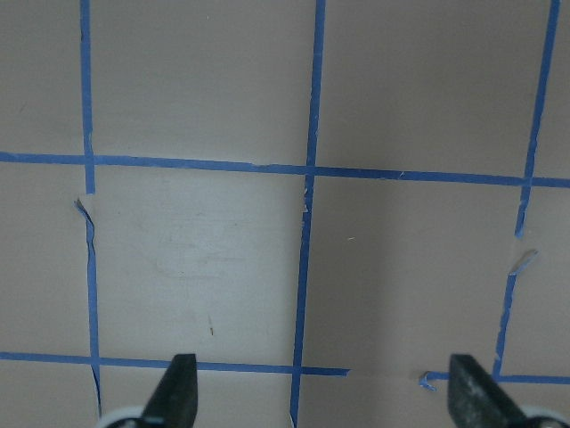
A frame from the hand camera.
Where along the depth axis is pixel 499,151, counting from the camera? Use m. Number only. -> 0.453
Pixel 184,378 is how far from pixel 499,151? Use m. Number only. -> 0.435
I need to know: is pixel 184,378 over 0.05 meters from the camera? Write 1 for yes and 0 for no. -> 1
